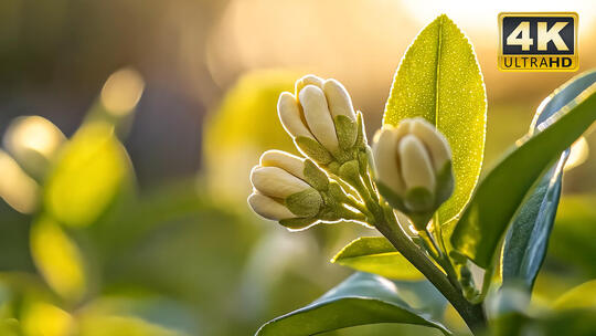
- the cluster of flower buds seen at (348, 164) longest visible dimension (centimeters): 4.1
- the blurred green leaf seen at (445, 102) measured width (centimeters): 2.2
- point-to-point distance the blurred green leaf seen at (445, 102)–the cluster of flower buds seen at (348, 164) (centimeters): 2.5
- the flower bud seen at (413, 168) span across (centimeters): 1.5
